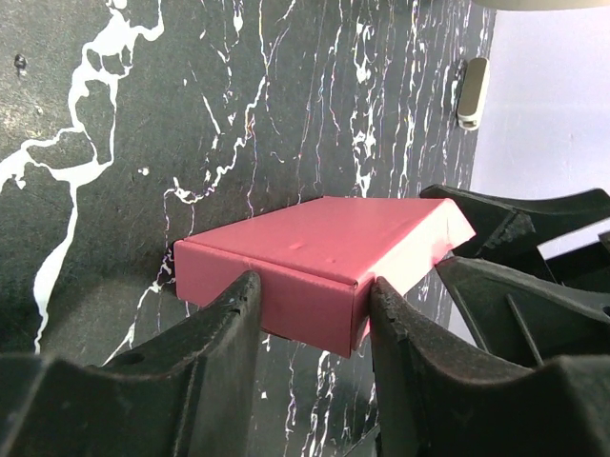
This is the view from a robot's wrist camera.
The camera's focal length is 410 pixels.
[request] Could you estimate how much farther point x=300, y=148 is from the camera than point x=37, y=196?
[1] 11.8 centimeters [2] 21.6 centimeters [3] 3.5 centimeters [4] 6.4 centimeters
[reply] 1
[request] How far away does point x=216, y=126 sit from the point where this was shot?
[1] 36.8 centimeters [2] 18.0 centimeters
[reply] 2
[request] Which sits further from the lens, point x=339, y=148 or point x=260, y=23?
[1] point x=260, y=23 [2] point x=339, y=148
[reply] 2
[request] farther from camera: point x=505, y=36 than point x=400, y=62?
[1] No [2] Yes
[reply] 2
[request] Estimate the true distance between point x=300, y=148 and point x=339, y=148.
[1] 1.6 centimeters [2] 9.4 centimeters [3] 2.8 centimeters [4] 5.2 centimeters
[reply] 4
[request] For the log: distance between point x=505, y=36 and point x=400, y=62?
[1] 56.4 centimeters [2] 8.8 centimeters [3] 16.3 centimeters [4] 30.3 centimeters
[reply] 1
